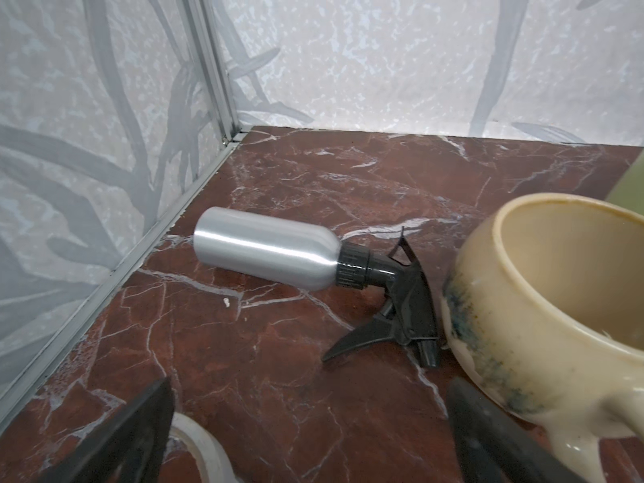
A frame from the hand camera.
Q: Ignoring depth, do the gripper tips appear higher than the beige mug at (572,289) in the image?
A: No.
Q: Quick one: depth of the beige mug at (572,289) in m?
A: The depth is 0.164 m.
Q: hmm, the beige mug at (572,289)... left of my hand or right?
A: Right, judging by the image.
